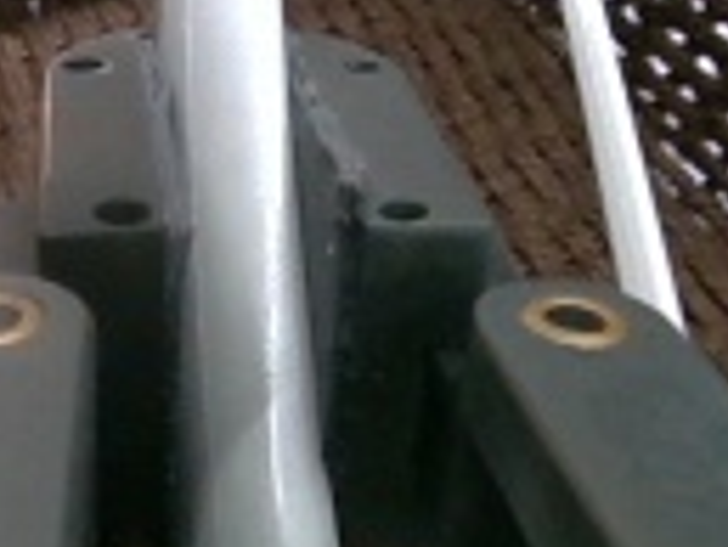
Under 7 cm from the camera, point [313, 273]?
no
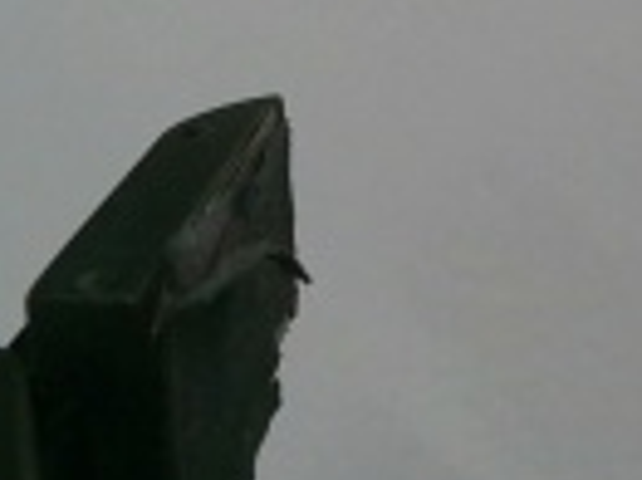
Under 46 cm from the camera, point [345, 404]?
yes
